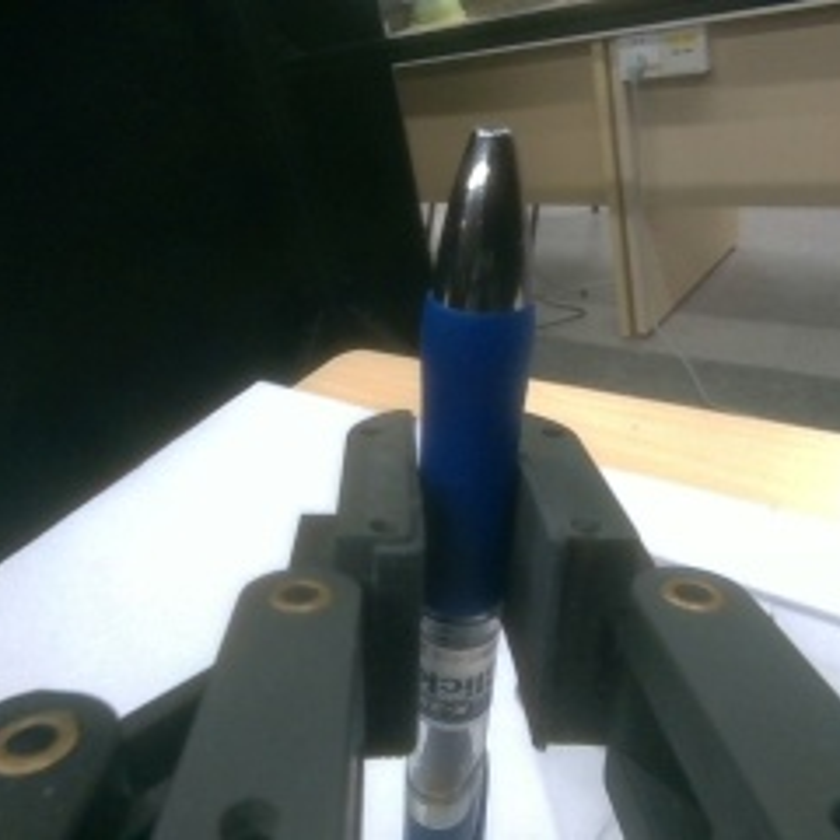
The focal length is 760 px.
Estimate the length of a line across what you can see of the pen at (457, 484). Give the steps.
Actual size ≈ 1.1 cm
Edge pixels: (420, 483), (514, 486)
Size in pixels = √((514 − 420)² + (486 − 483)²) = 94 px
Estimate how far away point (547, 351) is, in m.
1.922
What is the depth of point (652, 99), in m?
1.552
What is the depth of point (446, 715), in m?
0.097
